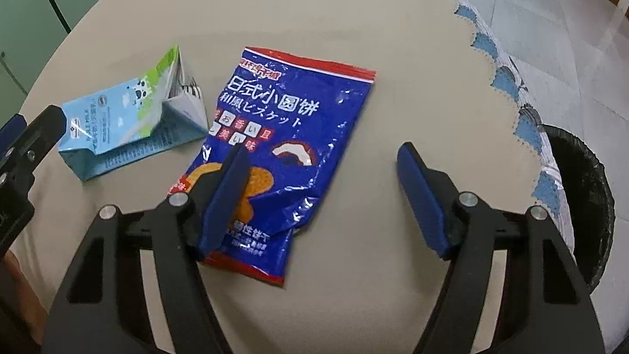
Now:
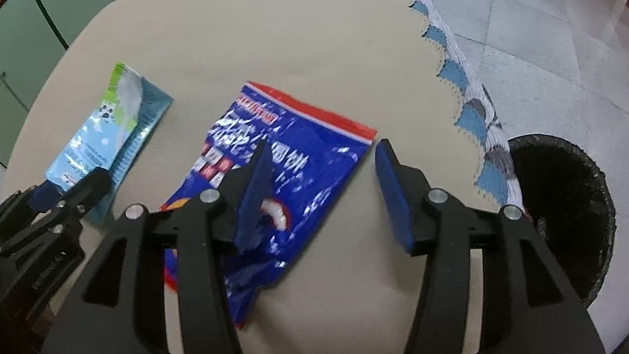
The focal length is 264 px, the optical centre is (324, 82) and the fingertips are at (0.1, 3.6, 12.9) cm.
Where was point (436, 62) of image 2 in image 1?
[468, 35]
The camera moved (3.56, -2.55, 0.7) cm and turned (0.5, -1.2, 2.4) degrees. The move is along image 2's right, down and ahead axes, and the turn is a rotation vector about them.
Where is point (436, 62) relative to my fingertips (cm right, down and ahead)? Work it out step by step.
Match in image 1: (468, 35)
Lens distortion: too large to triangulate
Estimated depth ≈ 16.7 cm
Right of the camera ≈ 7.5 cm
Down from the camera ≈ -1.3 cm
From the fingertips = (right, down, depth) - fingertips = (7.5, -1.3, 16.7) - (0.1, 3.6, 12.9) = (7.4, -4.9, 3.8) cm
Between the fingers? no
